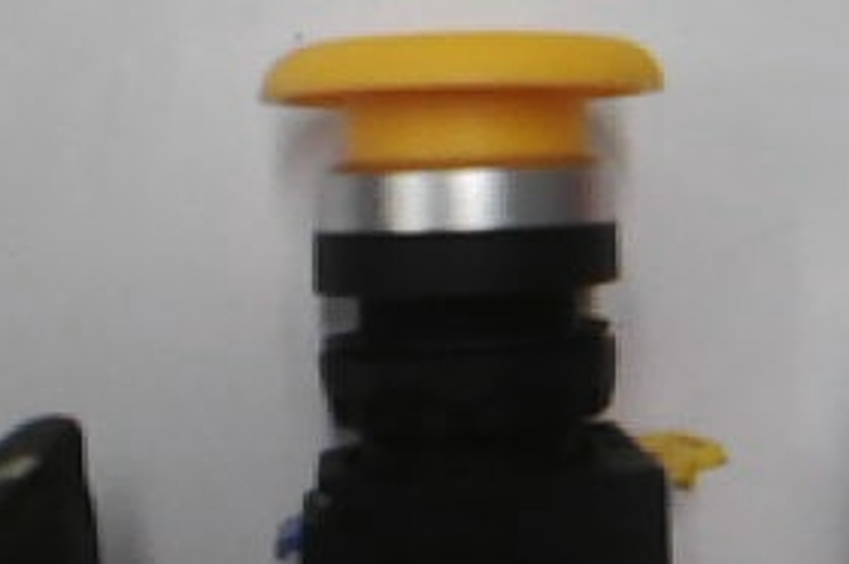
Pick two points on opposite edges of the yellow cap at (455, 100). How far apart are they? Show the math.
True size ≈ 3.1 cm
Edges: (311, 106), (644, 93)
Apparent size = √((644 − 311)² + (106 − 93)²) = 333 px
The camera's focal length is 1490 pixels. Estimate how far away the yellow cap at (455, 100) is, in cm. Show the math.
Distance = focal length × true size ÷ apparent size = 1490 × 3.1 ÷ 333 = 13.9 cm
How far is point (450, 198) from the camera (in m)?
0.130
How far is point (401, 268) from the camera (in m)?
0.129
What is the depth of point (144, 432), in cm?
15.3
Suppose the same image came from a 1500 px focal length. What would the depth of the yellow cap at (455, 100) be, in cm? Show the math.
Distance = focal length × true size ÷ apparent size = 1500 × 3.1 ÷ 333 = 14.0 cm
